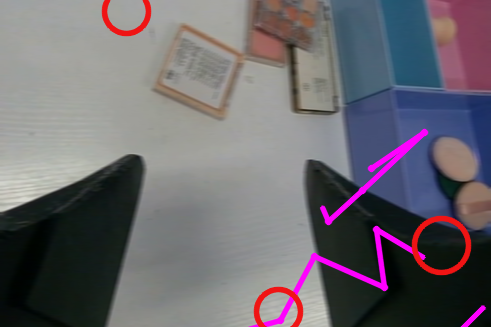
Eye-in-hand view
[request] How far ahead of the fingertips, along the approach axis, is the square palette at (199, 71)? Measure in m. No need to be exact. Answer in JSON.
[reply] {"answer_m": 0.16}
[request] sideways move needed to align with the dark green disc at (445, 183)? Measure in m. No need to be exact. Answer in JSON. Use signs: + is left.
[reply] {"left_m": -0.26}
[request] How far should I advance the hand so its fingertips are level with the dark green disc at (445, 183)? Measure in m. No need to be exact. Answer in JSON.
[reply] {"answer_m": 0.13}
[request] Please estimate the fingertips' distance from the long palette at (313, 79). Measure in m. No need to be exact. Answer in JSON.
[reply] {"answer_m": 0.25}
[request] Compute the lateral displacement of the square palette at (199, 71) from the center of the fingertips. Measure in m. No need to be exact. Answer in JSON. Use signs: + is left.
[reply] {"left_m": 0.03}
